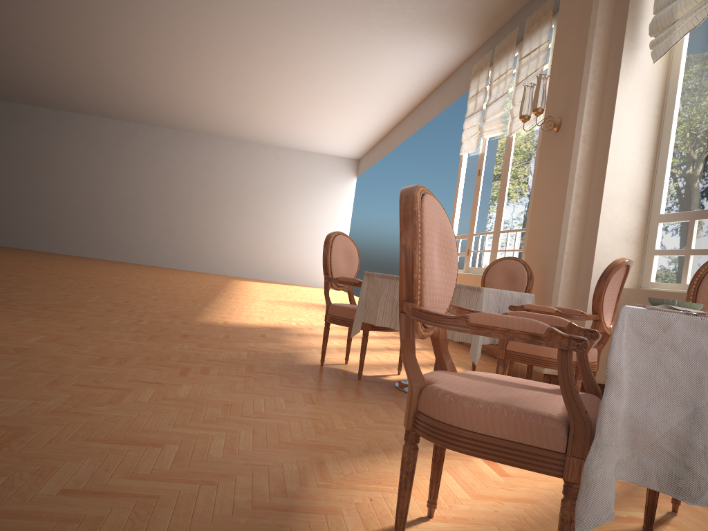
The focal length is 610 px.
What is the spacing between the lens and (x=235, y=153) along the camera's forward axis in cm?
1801

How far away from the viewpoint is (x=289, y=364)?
13.3 feet

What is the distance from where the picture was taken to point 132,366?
10.8 feet

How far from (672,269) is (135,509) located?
3525 mm

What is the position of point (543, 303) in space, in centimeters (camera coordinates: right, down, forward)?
(137, 22, 444)

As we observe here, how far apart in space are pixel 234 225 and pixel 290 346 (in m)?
13.6

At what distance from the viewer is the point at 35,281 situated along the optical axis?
24.8 ft

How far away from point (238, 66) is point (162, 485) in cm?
1028

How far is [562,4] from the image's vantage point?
479 centimetres

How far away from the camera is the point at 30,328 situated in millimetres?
4096

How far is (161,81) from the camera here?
12.7 metres

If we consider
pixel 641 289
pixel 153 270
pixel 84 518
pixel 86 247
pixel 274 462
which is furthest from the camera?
pixel 86 247

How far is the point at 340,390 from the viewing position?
3404 mm

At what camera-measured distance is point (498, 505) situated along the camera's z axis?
194 centimetres

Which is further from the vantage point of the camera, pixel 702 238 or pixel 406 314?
pixel 702 238

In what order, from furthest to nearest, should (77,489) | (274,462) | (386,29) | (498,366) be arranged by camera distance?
(386,29)
(498,366)
(274,462)
(77,489)

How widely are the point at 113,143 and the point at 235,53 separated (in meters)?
8.68

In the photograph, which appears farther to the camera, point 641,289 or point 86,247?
point 86,247

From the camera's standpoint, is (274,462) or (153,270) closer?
(274,462)

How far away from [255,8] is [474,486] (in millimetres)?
7759

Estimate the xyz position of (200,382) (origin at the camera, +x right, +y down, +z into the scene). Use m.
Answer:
(-0.78, 0.56, 3.13)

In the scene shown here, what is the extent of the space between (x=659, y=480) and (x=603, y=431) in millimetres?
116

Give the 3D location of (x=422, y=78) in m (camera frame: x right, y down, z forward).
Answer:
(1.14, -3.25, 10.26)
